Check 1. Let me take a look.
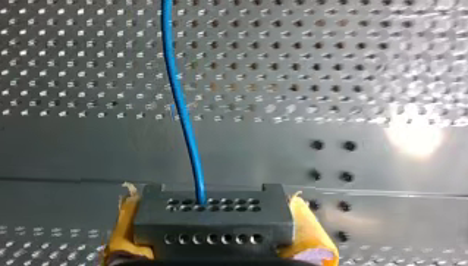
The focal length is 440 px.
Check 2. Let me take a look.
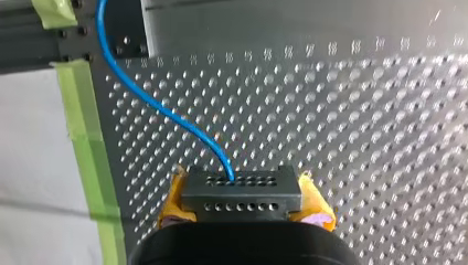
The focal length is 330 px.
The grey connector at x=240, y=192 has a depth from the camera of 11.1 centimeters.
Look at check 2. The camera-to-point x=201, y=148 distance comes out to 37.6 centimeters.
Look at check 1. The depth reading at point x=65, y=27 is 43.4 centimeters.
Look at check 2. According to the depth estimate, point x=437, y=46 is 27.9 centimeters from the camera.
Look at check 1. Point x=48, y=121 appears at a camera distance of 44.4 centimeters.
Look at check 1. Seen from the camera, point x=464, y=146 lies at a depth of 43.6 centimeters.
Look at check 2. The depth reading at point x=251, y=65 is 33.2 centimeters.
